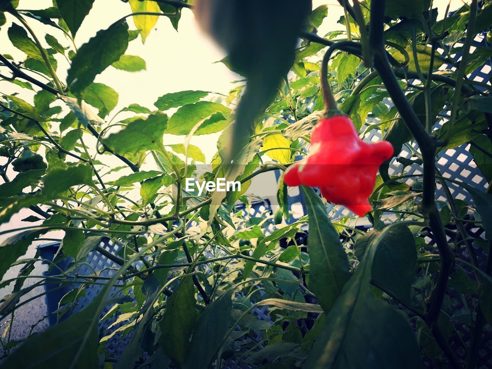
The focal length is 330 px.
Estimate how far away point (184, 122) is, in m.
0.310
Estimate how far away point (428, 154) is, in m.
0.210
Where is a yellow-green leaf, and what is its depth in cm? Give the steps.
Position in the image: (275, 144)
Edges: (267, 135), (289, 162)
Size in the image = √((289 - 267)² + (162 - 135)²) = 35 px
Actual size ≈ 3.5 cm
Distance from the camera = focal length × actual size / size in the image = 330 × 3.5 / 35 = 33.0 cm
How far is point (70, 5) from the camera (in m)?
0.216
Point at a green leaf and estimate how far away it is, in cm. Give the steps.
Position in the image: (324, 253)
Edges: (311, 188), (329, 310)
Size in the image = √((329 - 311)² + (310 - 188)²) = 123 px
Actual size ≈ 7.6 cm
Distance from the camera = focal length × actual size / size in the image = 330 × 7.6 / 123 = 20.4 cm
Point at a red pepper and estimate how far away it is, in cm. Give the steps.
Position in the image: (341, 164)
Edges: (311, 147), (373, 184)
Size in the image = √((373 - 311)² + (184 - 147)²) = 72 px
Actual size ≈ 4.1 cm
Distance from the camera = focal length × actual size / size in the image = 330 × 4.1 / 72 = 18.8 cm
